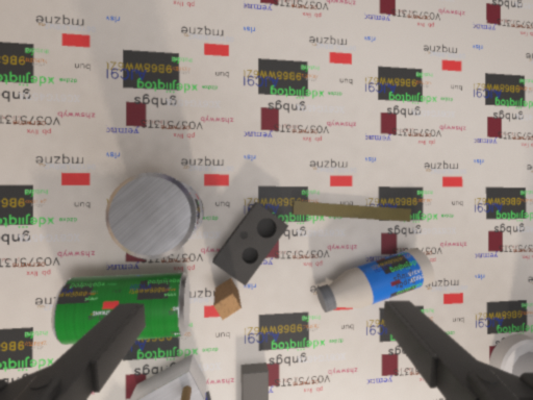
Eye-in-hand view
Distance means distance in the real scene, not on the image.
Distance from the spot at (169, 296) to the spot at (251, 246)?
~4.0 inches.
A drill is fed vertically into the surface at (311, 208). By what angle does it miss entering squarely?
~0 deg.
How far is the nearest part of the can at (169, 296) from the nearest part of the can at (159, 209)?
~1.1 inches.
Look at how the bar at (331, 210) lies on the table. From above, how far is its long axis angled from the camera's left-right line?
~4 deg.
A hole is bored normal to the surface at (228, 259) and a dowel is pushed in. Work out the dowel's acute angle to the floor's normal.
~0 deg.
